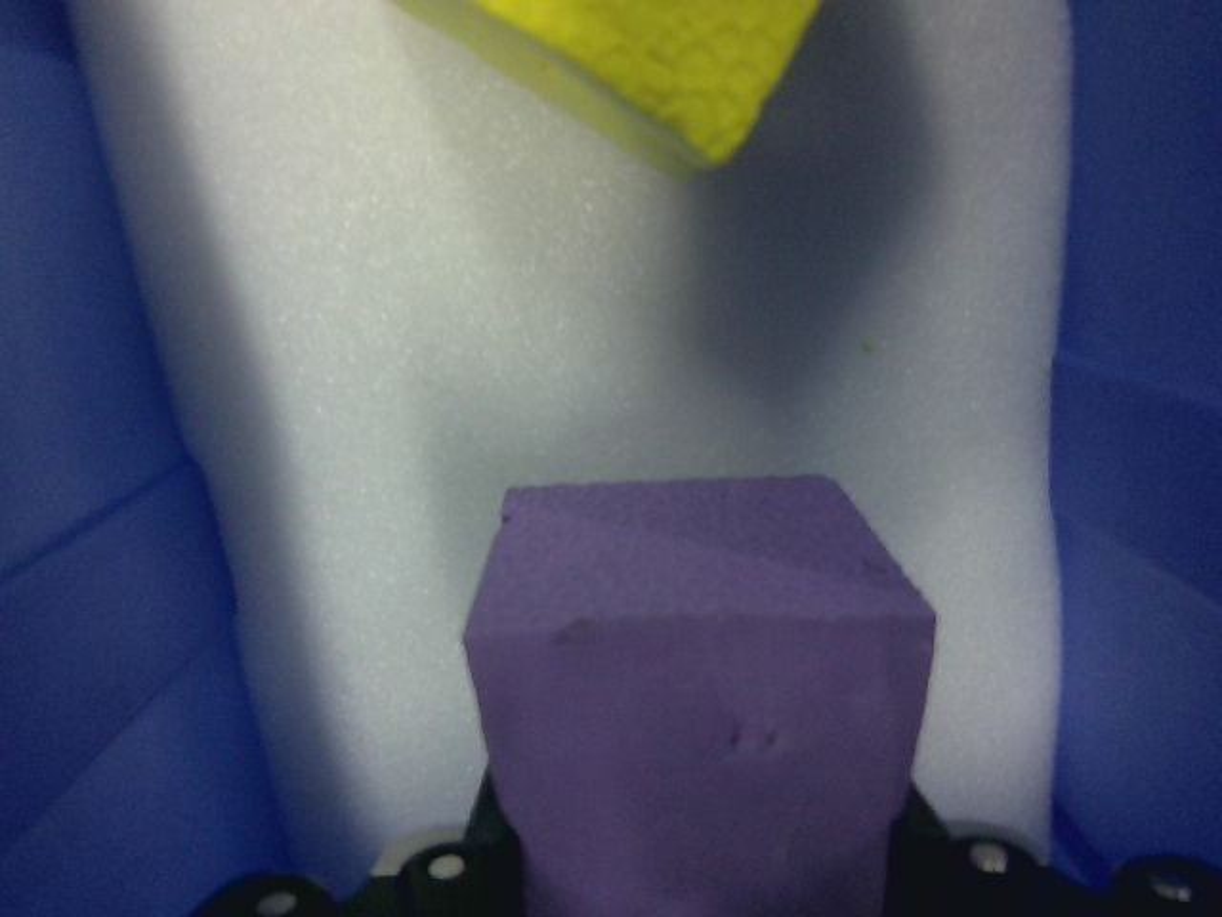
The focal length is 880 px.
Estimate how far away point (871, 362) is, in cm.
16.9
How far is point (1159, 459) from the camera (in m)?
0.14
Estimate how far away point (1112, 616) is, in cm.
16.6
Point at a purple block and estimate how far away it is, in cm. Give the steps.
Position in the image: (699, 671)
Endpoints: (476, 697), (925, 697)
Size in the image = 925 - 476 = 449 px
Real size ≈ 5.7 cm
Depth = focal length · real size / size in the image = 880 · 5.7 / 449 = 11.2 cm
